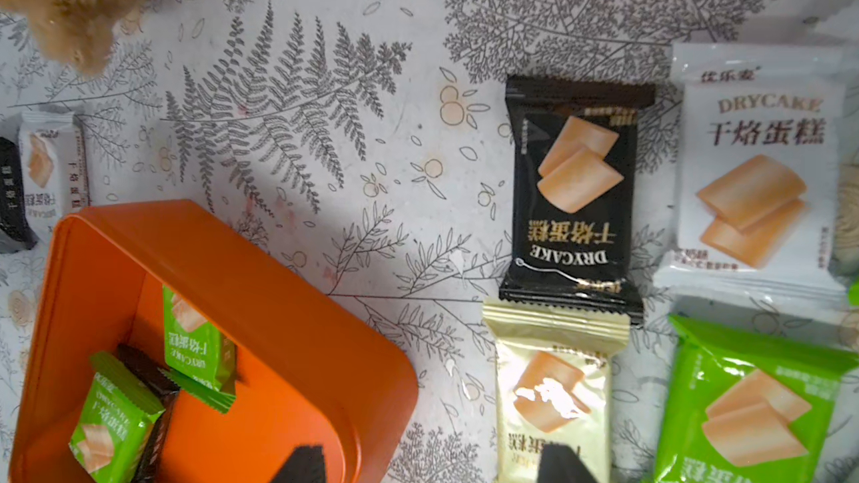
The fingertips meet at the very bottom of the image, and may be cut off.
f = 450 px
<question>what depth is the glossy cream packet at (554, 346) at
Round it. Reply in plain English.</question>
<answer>It's 7 inches away.</answer>
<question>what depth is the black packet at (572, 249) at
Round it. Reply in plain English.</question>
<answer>It's 7 inches away.</answer>
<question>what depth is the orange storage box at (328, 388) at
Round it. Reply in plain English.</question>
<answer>It's 7 inches away.</answer>
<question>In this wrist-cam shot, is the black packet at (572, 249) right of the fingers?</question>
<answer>yes</answer>
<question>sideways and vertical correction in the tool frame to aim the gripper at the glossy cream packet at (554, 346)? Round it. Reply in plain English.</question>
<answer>You'd move 2 inches right and 1 inch down.</answer>
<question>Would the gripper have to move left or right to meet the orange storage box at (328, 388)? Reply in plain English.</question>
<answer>Looks like left.</answer>
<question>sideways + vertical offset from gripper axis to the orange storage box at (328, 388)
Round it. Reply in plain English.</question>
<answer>The gripper should go 2 inches left and 2 inches down.</answer>
